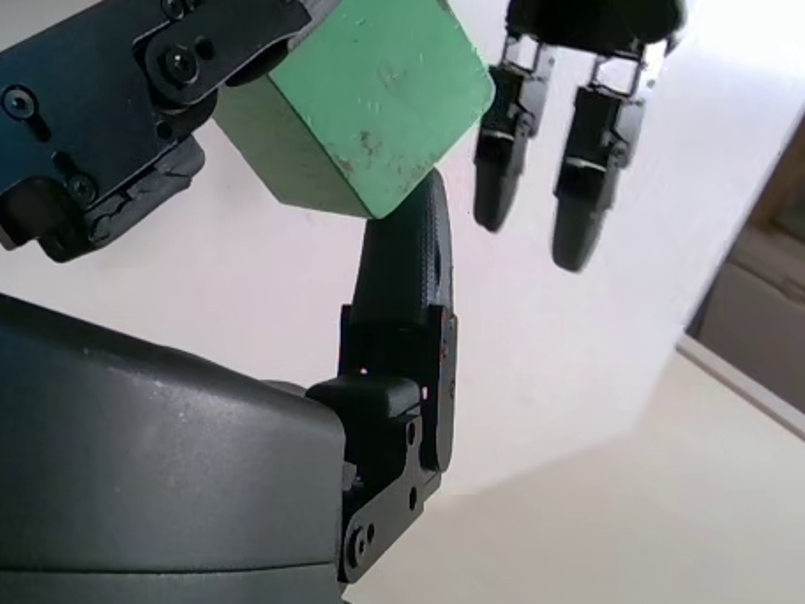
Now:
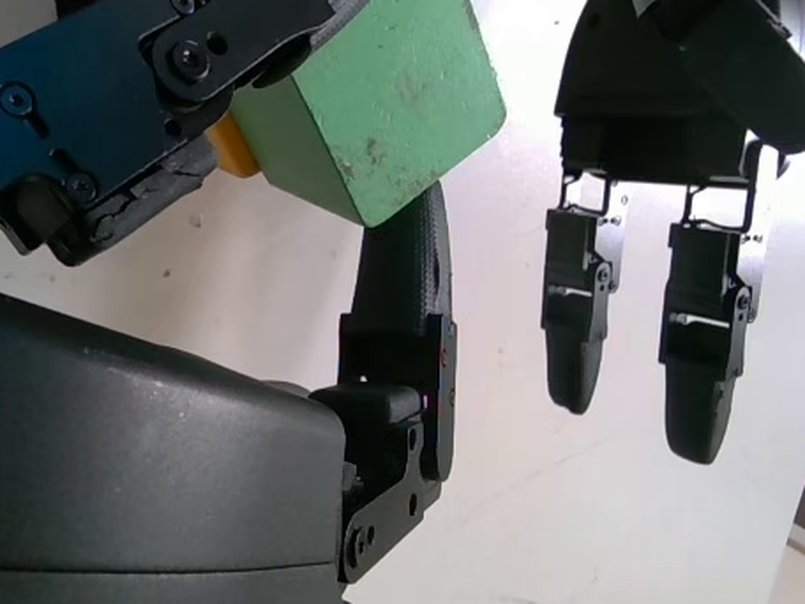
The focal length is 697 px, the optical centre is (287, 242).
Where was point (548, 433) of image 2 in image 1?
[479, 249]
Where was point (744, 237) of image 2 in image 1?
[627, 102]
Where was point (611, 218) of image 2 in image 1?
[537, 76]
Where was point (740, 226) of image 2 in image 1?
[627, 93]
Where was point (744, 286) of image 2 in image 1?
[621, 141]
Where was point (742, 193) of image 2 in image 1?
[633, 65]
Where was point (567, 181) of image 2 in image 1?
[509, 41]
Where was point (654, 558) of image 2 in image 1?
[558, 355]
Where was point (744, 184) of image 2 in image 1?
[635, 58]
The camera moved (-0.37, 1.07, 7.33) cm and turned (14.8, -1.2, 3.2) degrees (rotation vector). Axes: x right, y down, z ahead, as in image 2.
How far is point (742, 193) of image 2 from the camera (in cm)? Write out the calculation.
Match in image 1: (633, 65)
Lens distortion: small
With the camera's turn undone = (633, 65) rotated by (-14.8, 1.2, -3.2) degrees = (634, 229)
Shift in x = 634 - 742 = -108 px
Pixels from centre = 634 - 287 = 347 px
Depth = (focal length * move right - pixels from centre * move ahead) / shift = (697 * (-0.37) - 347 * 7.33) / (-108) = (-257.89 - 2543.51) / (-108) = -2801.4 / (-108) = 25.9 cm
